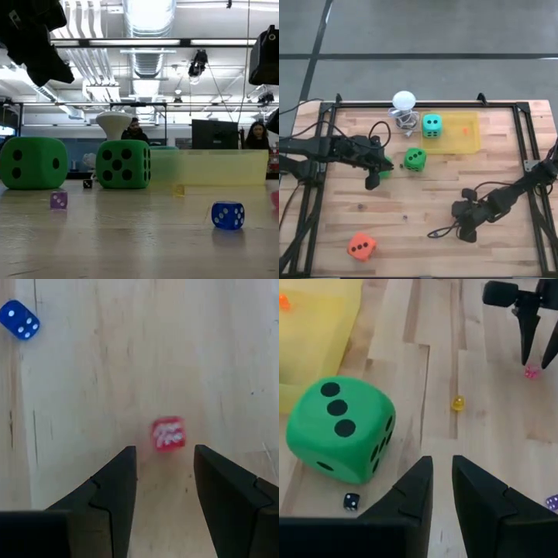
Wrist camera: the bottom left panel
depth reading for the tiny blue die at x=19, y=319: 12 centimetres
